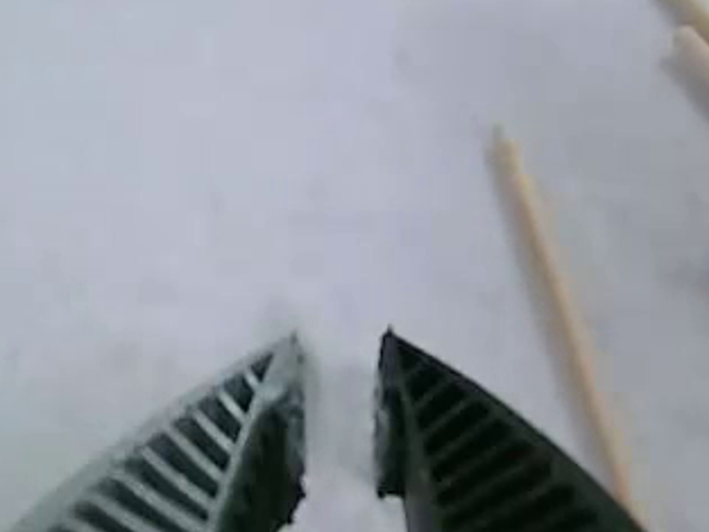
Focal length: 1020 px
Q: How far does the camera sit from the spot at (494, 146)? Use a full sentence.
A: The spot at (494, 146) appears at a camera distance of 24.4 centimetres.
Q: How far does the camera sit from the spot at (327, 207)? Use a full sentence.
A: The spot at (327, 207) appears at a camera distance of 25.1 centimetres.
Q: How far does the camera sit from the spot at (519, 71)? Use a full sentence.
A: The spot at (519, 71) appears at a camera distance of 25.1 centimetres.
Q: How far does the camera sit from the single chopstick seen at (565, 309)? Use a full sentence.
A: The single chopstick seen at (565, 309) appears at a camera distance of 21.8 centimetres.
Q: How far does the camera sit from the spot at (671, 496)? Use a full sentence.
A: The spot at (671, 496) appears at a camera distance of 19.9 centimetres.
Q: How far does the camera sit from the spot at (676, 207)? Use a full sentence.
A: The spot at (676, 207) appears at a camera distance of 22.3 centimetres.
